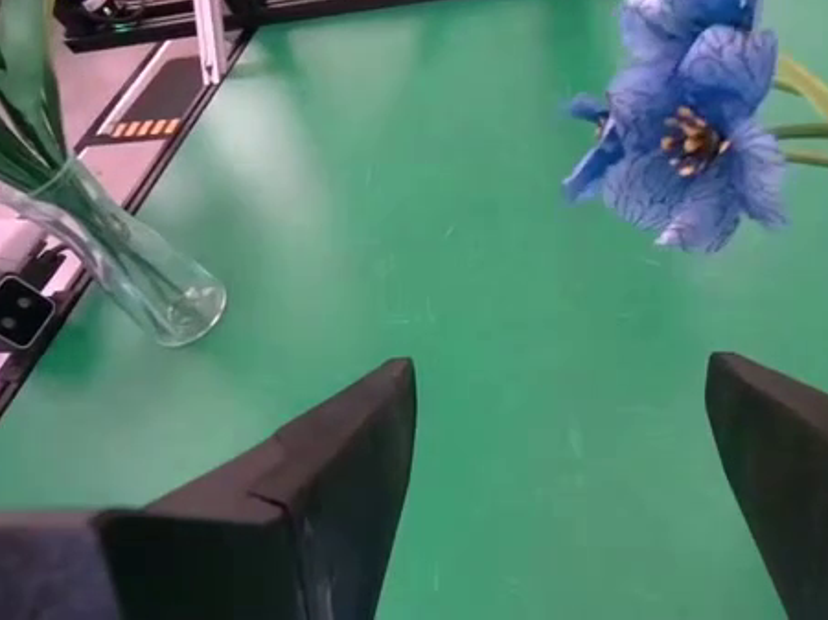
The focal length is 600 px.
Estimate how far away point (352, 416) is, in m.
0.08
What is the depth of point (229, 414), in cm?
38.7
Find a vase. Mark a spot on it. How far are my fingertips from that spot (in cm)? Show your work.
Where the fingertips would meet: at (554, 387), depth ≈ 10.9 cm
Vase: at (161, 287), depth ≈ 40.7 cm
Ahead = object depth - fingertip depth = 40.7 - 10.9 = 29.8 cm
Right of the fingertips ≈ -23.9 cm
Down from the fingertips ≈ -1.7 cm
Total distance = √(ahead² + right² + down²) = √(29.8² + (-23.9)² + (-1.7)²) = 38.2 cm
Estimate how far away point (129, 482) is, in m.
0.37
